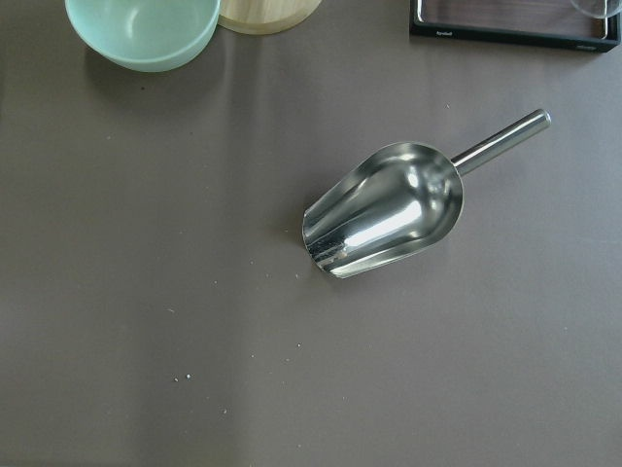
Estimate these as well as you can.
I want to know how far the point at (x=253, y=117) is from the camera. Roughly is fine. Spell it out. forty-four centimetres
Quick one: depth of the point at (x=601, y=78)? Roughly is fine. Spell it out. forty-six centimetres
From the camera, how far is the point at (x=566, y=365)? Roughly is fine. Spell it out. forty-two centimetres
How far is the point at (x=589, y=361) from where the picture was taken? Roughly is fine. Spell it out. forty-two centimetres
